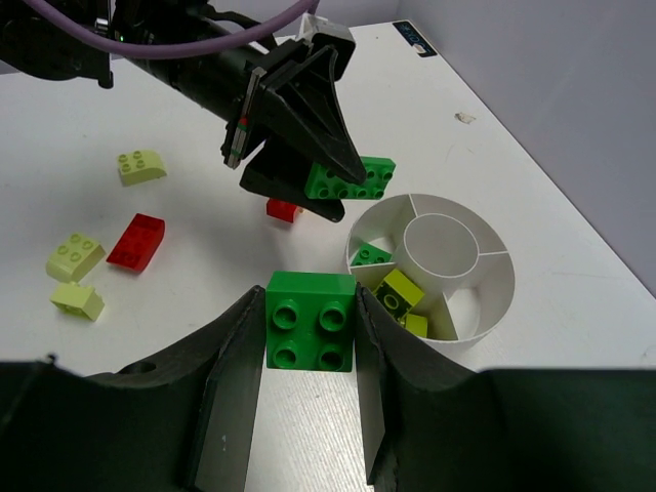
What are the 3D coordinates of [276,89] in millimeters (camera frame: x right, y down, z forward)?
(-31, -98, 241)

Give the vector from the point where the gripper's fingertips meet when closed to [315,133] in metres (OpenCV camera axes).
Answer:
(-0.002, -0.091, 0.103)

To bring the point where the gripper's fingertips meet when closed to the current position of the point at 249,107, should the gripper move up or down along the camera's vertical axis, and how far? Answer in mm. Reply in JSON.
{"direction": "up", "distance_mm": 108}

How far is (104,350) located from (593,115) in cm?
59.4

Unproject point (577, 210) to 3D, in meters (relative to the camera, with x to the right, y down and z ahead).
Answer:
(0.330, -0.055, 0.527)

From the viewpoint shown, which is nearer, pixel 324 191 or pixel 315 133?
pixel 315 133

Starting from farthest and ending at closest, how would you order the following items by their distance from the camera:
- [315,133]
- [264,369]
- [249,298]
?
[264,369], [315,133], [249,298]

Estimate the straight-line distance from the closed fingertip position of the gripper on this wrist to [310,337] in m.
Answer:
0.016

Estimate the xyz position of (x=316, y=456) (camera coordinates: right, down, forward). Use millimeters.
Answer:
(-10, 173, 338)

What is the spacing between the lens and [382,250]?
0.382 meters

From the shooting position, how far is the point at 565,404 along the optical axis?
32mm

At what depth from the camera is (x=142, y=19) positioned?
26.7cm

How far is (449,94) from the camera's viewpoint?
0.630 metres

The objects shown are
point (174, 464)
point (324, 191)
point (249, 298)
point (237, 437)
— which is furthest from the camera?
point (324, 191)

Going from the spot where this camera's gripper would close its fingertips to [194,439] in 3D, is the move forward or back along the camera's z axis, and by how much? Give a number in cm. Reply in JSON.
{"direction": "back", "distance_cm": 8.5}

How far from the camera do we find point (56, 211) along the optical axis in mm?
442

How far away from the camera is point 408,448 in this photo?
0.061 meters

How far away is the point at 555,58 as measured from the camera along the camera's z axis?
50.2cm

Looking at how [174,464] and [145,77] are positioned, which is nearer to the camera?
[174,464]

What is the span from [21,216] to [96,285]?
0.131m

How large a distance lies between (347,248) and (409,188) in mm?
206

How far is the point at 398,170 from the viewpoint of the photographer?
0.528m

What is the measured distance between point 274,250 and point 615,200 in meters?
0.412

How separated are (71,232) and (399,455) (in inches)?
18.44

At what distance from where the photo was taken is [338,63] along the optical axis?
35.1 centimetres

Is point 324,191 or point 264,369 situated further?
point 264,369

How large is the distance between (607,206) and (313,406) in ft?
1.408
